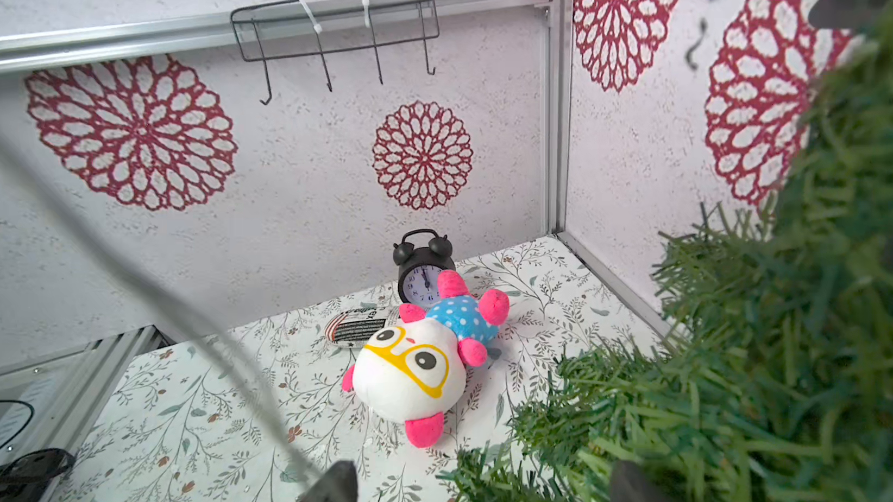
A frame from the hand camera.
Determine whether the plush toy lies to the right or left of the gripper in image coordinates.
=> left
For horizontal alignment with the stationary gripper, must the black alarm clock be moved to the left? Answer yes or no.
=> no
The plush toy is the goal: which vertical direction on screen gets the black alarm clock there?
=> down
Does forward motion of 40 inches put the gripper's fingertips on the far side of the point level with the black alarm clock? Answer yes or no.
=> yes
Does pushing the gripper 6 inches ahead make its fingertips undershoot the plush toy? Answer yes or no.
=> yes
